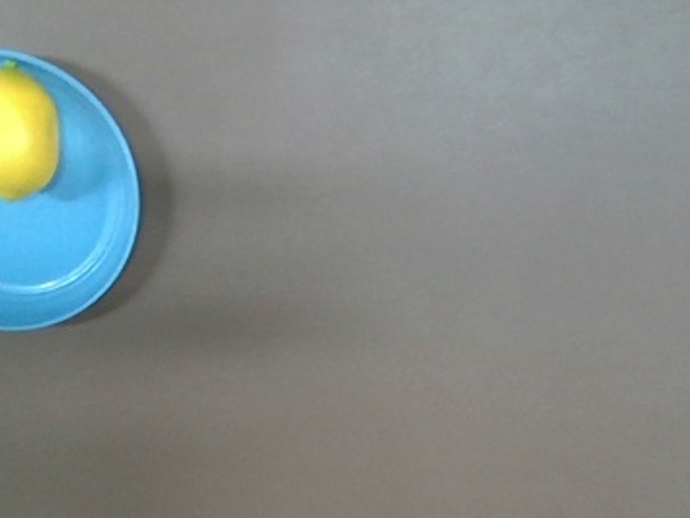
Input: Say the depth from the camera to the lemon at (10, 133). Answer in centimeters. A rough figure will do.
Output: Estimated at 49 centimeters.
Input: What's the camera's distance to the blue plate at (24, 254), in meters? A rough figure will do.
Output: The camera is 0.56 meters from the blue plate at (24, 254).
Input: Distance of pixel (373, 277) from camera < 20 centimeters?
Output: No
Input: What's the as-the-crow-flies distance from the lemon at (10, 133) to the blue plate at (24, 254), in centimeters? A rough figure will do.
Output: That's roughly 10 centimeters.
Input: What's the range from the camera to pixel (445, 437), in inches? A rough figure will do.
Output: Its depth is about 23 inches.
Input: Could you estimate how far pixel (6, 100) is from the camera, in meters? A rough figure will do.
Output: 0.49 meters from the camera.
